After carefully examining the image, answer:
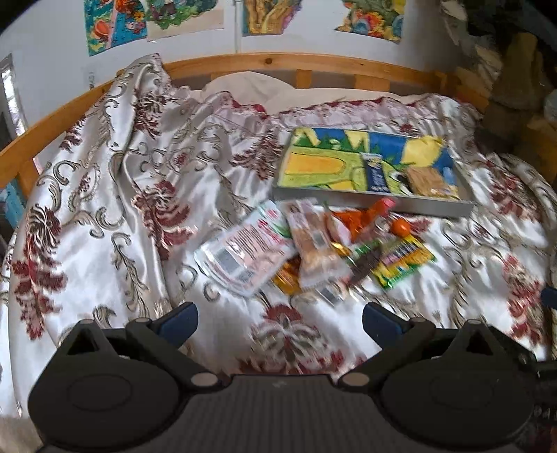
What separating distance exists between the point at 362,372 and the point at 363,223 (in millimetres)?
318

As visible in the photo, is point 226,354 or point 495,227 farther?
point 495,227

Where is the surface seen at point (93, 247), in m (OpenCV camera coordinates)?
(-0.227, 0.007, 0.253)

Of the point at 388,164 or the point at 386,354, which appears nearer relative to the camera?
the point at 386,354

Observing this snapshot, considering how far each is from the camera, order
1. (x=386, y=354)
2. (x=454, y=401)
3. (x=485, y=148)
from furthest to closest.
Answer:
1. (x=485, y=148)
2. (x=386, y=354)
3. (x=454, y=401)

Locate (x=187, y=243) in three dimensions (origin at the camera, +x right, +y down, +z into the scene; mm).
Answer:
(-128, 2, 339)

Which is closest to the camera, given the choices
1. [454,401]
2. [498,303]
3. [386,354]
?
[454,401]

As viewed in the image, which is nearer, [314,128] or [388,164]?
[388,164]

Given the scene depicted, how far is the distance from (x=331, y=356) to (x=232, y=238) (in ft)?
0.62

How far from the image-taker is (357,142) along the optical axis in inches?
21.63

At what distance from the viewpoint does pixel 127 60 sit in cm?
59.8

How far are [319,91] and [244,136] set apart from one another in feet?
0.89

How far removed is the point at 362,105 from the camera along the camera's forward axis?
0.64 metres

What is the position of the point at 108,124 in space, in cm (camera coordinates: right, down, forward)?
(-31.8, -21.7, 36.0)

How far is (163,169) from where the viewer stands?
0.45m

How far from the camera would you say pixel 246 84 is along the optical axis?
2.102ft

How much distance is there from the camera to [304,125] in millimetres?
628

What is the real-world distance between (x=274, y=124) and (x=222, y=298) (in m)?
0.52

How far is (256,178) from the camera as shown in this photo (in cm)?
45.9

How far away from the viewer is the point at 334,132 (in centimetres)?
56.1

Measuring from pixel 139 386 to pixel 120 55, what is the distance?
3.271ft

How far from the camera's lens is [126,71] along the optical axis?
0.45m

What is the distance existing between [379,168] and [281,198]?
21.0 centimetres
